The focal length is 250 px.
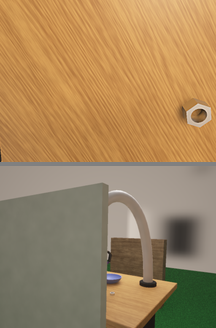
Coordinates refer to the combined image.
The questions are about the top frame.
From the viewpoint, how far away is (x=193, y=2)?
0.182 meters

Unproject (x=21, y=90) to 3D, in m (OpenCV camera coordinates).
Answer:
(-0.071, 0.007, 0.200)

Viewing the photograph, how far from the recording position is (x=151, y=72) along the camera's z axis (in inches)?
7.96

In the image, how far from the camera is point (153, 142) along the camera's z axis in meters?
0.229

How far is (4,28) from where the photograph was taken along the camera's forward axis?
179mm

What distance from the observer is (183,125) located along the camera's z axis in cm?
22.3

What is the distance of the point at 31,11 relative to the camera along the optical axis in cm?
17.6

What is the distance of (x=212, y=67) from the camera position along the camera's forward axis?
0.204 meters

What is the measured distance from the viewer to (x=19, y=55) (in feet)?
0.619

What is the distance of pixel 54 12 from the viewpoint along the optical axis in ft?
0.583

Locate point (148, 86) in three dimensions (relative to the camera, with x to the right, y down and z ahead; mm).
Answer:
(33, 4, 207)
